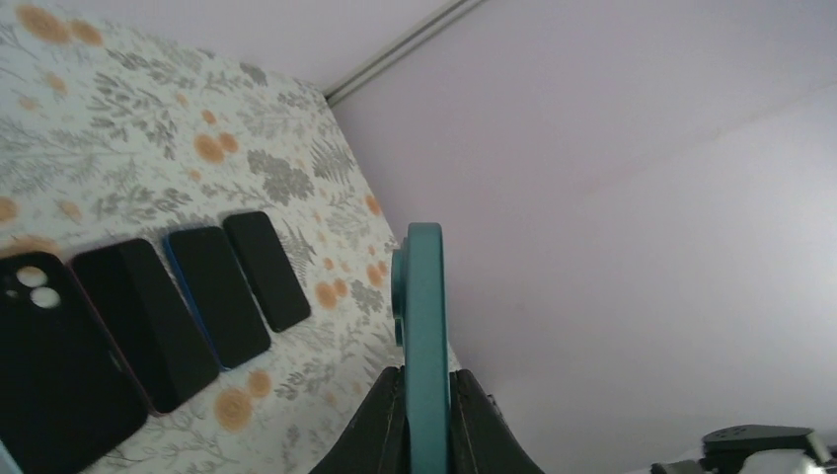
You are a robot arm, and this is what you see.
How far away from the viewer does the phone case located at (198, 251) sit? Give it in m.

It's about 0.430 m away.

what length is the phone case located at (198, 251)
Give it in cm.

I make the phone case located at (198, 251) about 14.4 cm.

